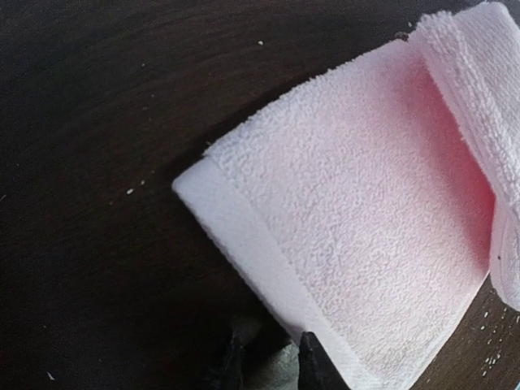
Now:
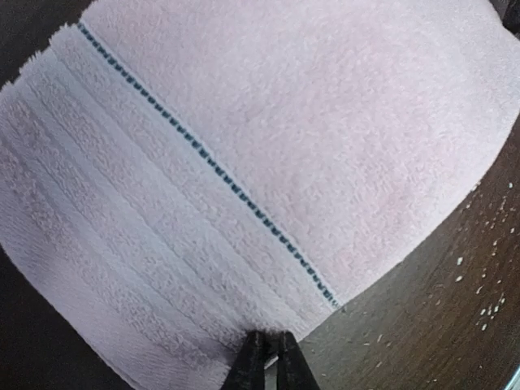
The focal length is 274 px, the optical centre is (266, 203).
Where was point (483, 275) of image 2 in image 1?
[494, 331]
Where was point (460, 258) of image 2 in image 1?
[488, 313]
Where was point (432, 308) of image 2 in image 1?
[466, 345]
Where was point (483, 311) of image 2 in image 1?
[487, 359]
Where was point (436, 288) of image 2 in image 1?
[472, 331]
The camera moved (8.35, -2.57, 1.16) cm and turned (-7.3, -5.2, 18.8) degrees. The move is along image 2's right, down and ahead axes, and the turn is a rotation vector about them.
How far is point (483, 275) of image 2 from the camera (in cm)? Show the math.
In image 1: (494, 331)
Lens distortion: too large to triangulate
Estimated depth ≈ 12.7 cm
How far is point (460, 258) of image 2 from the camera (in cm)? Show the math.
In image 1: (488, 313)
Lens distortion: too large to triangulate
Estimated depth ≈ 12.2 cm
